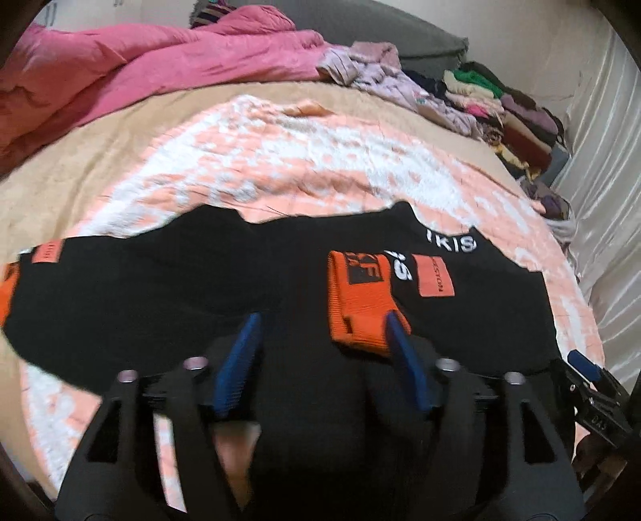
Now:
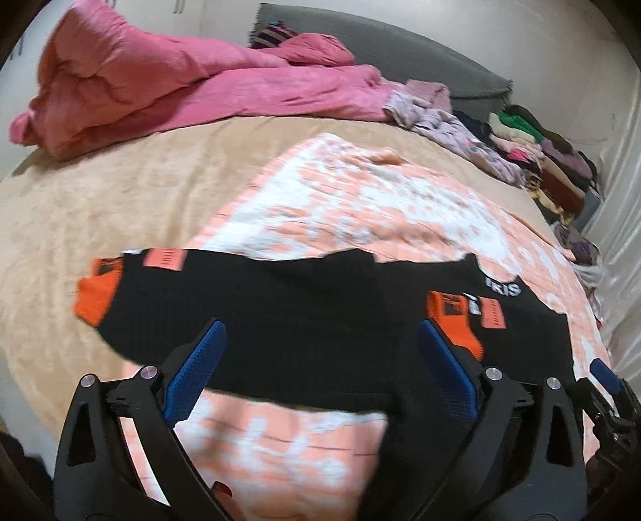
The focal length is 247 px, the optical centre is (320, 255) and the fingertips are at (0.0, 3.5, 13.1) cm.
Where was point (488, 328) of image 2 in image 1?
[428, 297]
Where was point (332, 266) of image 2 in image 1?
[176, 230]
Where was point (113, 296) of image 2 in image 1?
[12, 298]
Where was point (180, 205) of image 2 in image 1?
[72, 196]
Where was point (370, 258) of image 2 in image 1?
[231, 216]
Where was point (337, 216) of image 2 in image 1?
[217, 174]
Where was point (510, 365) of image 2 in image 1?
[464, 340]
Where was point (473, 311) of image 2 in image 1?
[400, 275]
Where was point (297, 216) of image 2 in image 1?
[171, 181]
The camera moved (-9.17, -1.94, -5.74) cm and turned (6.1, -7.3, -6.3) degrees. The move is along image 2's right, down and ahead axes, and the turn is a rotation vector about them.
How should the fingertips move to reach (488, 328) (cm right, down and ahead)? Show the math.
Same point in image 1: (428, 297)
Lens distortion: too large to triangulate
Estimated depth ≈ 24.4 cm
Right of the camera ≈ 20.8 cm
Down from the camera ≈ 9.1 cm
Offset = (right, down, depth) - fingertips = (20.8, 9.1, 24.4) - (0.0, 3.5, 13.1) = (20.8, 5.6, 11.3) cm
Between the fingers? no
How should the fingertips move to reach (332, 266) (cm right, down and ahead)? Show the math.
Same point in image 1: (176, 230)
Lens distortion: too large to triangulate
Estimated depth ≈ 22.4 cm
Right of the camera = (x - centre x) × depth / focal length = (332 - 320) × 22.4 / 247 = 1.1 cm
Down from the camera = (y - centre y) × depth / focal length = (266 - 255) × 22.4 / 247 = 1.0 cm
Offset = (right, down, depth) - fingertips = (1.1, 1.0, 22.4) - (0.0, 3.5, 13.1) = (1.1, -2.5, 9.3) cm
Between the fingers? no
